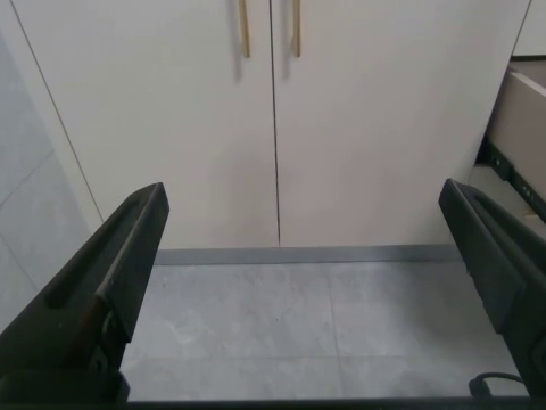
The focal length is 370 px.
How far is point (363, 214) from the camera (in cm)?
84.4
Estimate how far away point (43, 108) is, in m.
0.664
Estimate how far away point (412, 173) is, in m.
0.774
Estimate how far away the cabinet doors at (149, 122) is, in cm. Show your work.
True size ≈ 39.9 cm
Edge pixels: (63, 124), (274, 121)
Apparent size = √((274 - 63)² + (124 - 121)²) = 211 px
Depth = focal length × true size / apparent size = 370 × 39.9 / 211 = 70.0 cm
